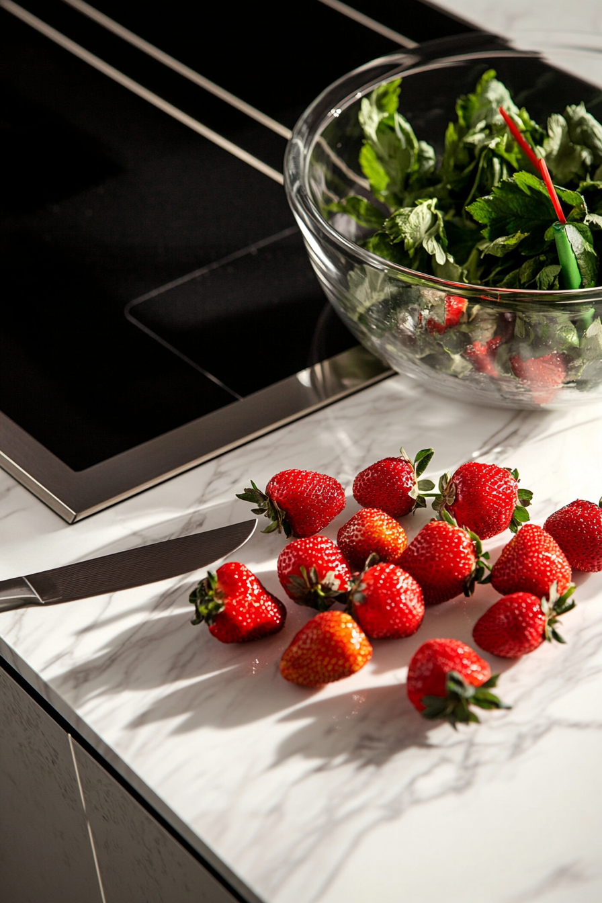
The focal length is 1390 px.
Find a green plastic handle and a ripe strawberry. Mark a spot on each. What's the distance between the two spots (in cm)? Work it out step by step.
Green plastic handle: pixel (566, 257), depth ≈ 63.8 cm
Ripe strawberry: pixel (297, 502), depth ≈ 62.5 cm
Difference in the image plane ≈ 16.6 cm
Depth difference = 63.8 - 62.5 = 1.3 cm
Distance = √(difference in the image plane² + depth difference²) = √(16.6² + 1.3²) = 16.7 cm
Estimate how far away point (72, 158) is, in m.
0.937
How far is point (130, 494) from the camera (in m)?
0.668
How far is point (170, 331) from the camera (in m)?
0.780
